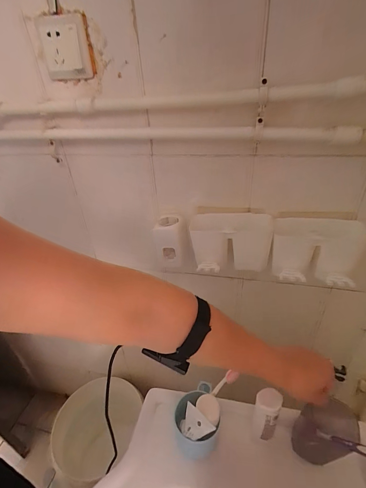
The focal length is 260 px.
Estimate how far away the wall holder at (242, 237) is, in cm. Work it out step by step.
Endpoints: (190, 239), (272, 239)
Actual span ≈ 17.0 cm
Apparent span = 272 - 190 = 82 px
Distance = focal length × actual span / apparent span = 260 × 17.0 / 82 = 53.9 cm
